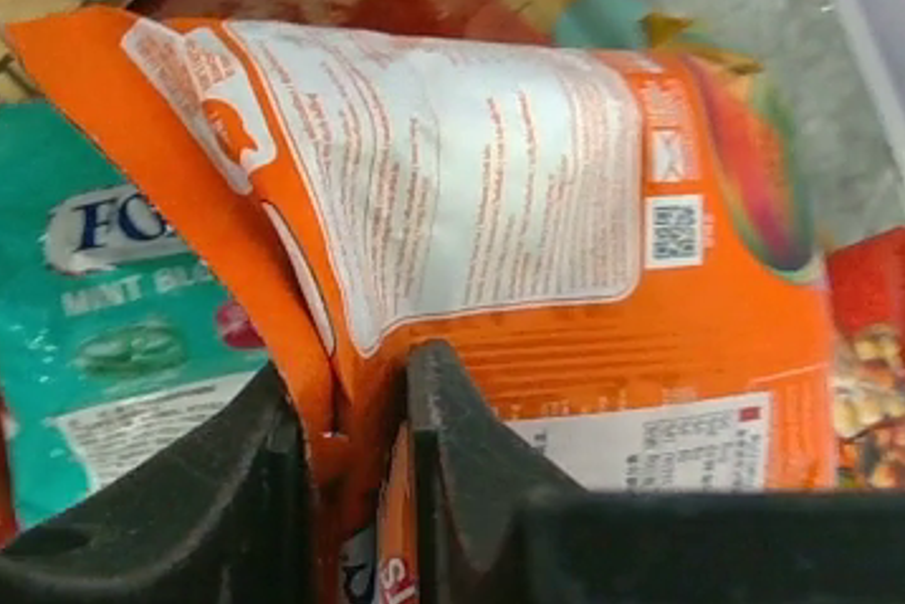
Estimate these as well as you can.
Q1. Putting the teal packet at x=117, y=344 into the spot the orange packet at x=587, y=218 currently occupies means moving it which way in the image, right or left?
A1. right

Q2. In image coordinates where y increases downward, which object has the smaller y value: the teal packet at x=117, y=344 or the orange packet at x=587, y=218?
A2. the orange packet

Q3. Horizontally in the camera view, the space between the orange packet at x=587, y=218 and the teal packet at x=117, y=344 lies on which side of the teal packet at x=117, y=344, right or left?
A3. right

